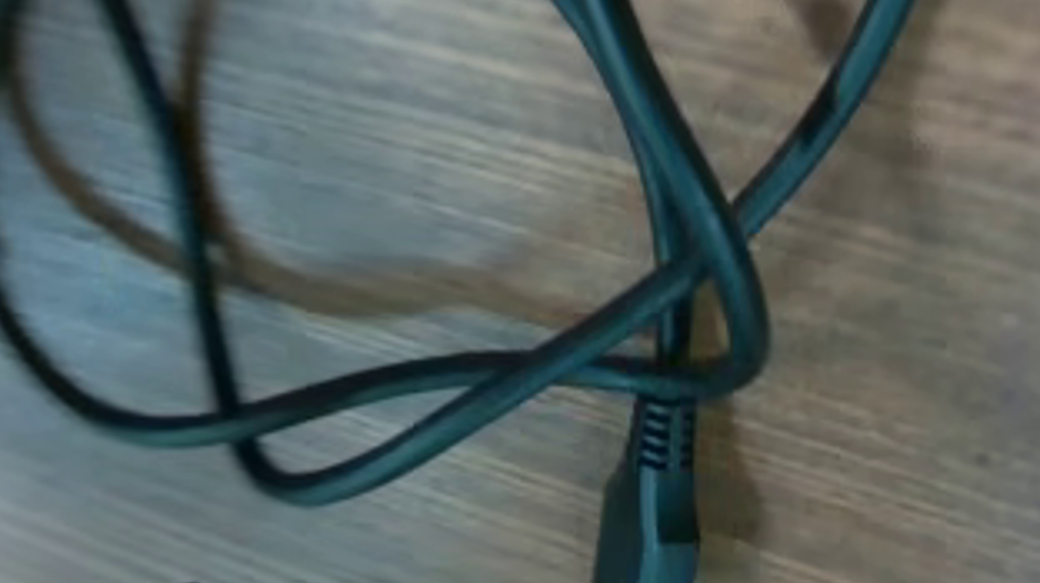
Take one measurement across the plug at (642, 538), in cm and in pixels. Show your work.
Physical span ~ 1.7 cm
Edge pixels: (600, 535), (696, 544)
Apparent span = sqrt((696 - 600)**2 + (544 - 535)**2) = 96 px
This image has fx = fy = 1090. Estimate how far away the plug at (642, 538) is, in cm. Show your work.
Distance from the camera = focal length * physical span / apparent span = 1090 * 1.7 / 96 = 19.3 cm
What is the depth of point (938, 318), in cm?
16.0
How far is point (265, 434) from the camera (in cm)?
21.3
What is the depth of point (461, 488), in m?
0.21
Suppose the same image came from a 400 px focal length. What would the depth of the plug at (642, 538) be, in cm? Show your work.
Distance from the camera = focal length * physical span / apparent span = 400 * 1.7 / 96 = 7.1 cm
